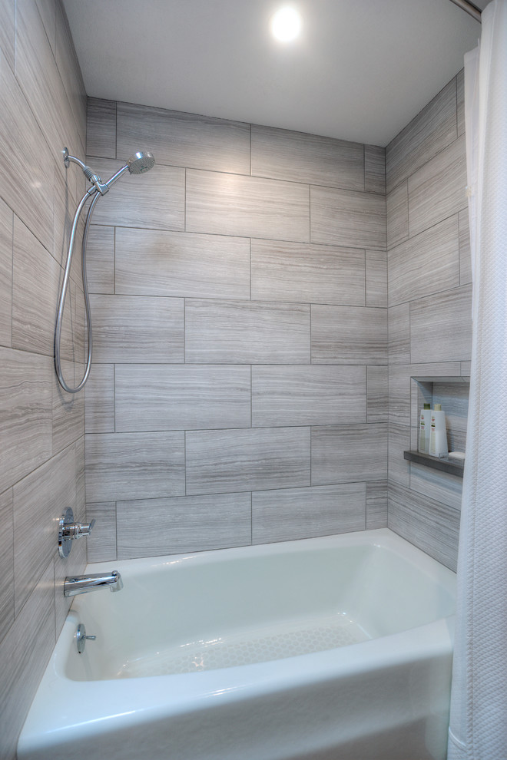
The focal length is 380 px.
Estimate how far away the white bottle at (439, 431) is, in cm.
169.1
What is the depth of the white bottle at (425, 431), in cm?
178.4
